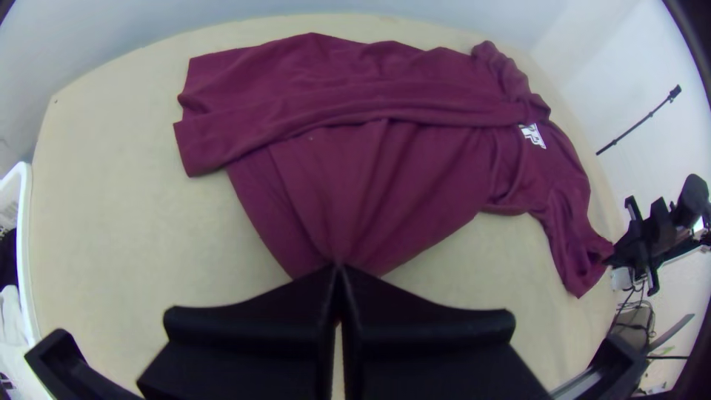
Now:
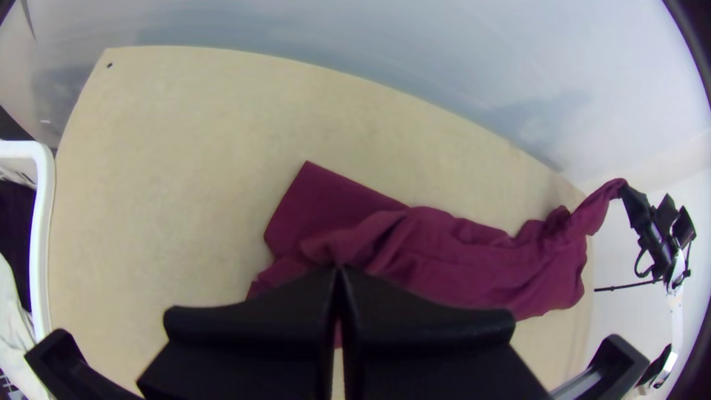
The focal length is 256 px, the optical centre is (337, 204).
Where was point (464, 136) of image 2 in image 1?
[315, 22]
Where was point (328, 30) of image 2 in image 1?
[194, 18]
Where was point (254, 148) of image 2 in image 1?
[140, 90]
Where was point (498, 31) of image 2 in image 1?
out of view
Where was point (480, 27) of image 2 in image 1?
out of view
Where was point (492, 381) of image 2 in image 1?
on the gripper
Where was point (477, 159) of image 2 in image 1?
[335, 31]
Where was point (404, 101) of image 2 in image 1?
[248, 23]
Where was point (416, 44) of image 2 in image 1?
out of view
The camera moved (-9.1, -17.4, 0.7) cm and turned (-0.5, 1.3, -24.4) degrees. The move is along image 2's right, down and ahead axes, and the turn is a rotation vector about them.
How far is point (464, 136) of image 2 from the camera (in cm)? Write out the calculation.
In image 1: (315, 22)
Lens distortion: too large to triangulate
Depth ≈ 29.9 cm
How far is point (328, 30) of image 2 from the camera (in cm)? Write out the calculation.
In image 1: (194, 18)
Lens distortion: too large to triangulate
Depth ≈ 30.5 cm
